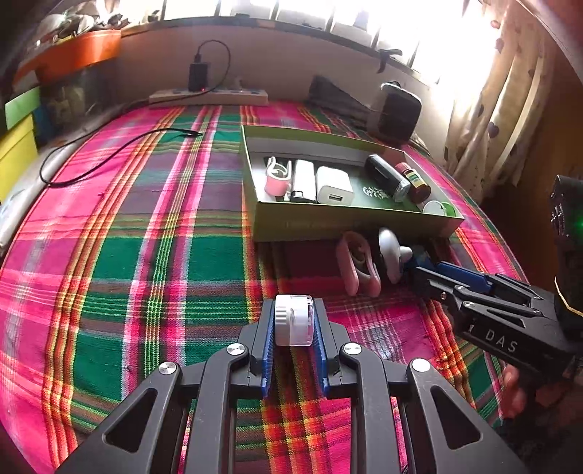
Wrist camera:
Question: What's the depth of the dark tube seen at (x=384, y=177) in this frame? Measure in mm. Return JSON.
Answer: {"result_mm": 242}

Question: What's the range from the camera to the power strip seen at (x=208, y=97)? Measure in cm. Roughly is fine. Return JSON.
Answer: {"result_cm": 36}

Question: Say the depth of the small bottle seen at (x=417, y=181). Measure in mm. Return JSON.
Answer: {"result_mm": 241}

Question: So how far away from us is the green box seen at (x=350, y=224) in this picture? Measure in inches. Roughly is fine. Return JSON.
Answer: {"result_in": 6}

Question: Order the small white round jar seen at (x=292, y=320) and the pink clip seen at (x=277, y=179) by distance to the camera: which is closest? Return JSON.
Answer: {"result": "small white round jar"}

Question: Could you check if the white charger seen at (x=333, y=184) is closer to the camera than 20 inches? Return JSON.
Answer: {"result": true}

